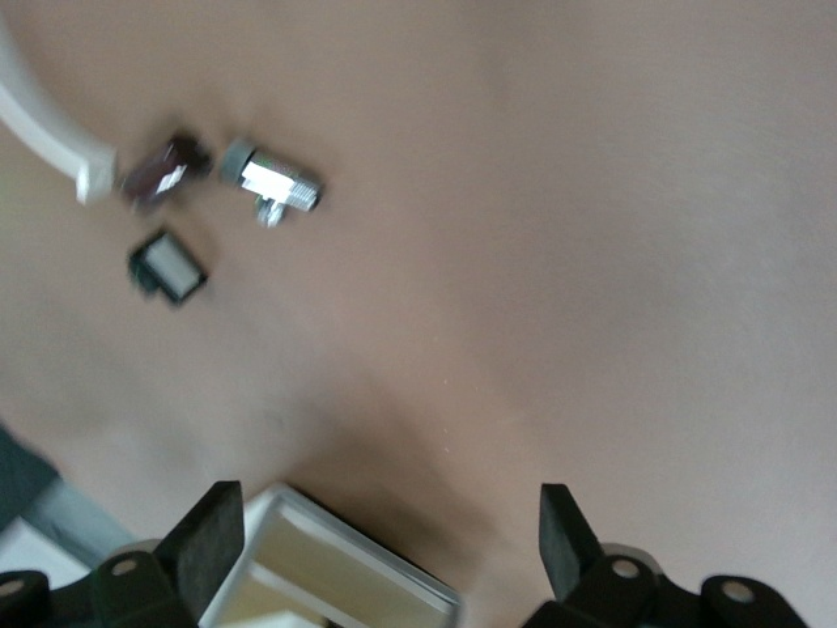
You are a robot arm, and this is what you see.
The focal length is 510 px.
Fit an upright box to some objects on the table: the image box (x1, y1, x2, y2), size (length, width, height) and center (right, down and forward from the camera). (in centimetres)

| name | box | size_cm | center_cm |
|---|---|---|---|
| dark brown object | [122, 132, 213, 208] | [5.7, 2.6, 2.8] | [-15.7, -9.1, 32.1] |

